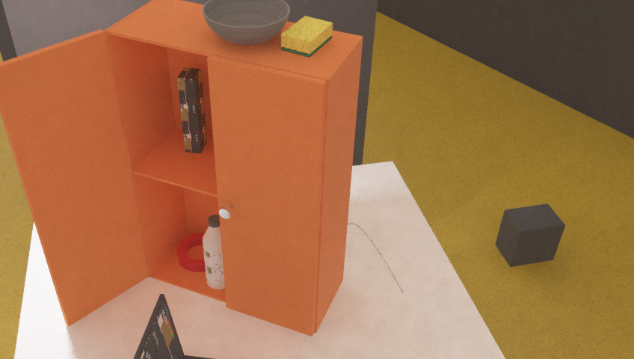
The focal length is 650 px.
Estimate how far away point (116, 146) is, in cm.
130.4
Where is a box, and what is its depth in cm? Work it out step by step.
Position in the image: (192, 109)
Opposite edges: (188, 68), (195, 153)
Size in the image = √((195 − 188)² + (153 − 68)²) = 85 px
Physical size ≈ 18.9 cm
Depth = focal length × physical size ÷ size in the image = 650 × 18.9 ÷ 85 = 144.5 cm
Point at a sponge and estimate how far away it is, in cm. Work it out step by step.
Position in the image: (306, 37)
Opposite edges: (285, 31), (328, 41)
Size in the image = √((328 − 285)² + (41 − 31)²) = 44 px
Physical size ≈ 8.0 cm
Depth = focal length × physical size ÷ size in the image = 650 × 8.0 ÷ 44 = 118.2 cm
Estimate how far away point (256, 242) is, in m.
1.320
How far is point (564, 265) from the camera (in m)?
2.787
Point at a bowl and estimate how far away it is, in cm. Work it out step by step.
Position in the image: (246, 18)
Opposite edges: (207, 22), (285, 22)
Size in the image = 285 − 207 = 78 px
Physical size ≈ 13.3 cm
Depth = focal length × physical size ÷ size in the image = 650 × 13.3 ÷ 78 = 110.8 cm
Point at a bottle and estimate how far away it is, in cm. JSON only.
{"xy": [213, 253], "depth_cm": 145.4}
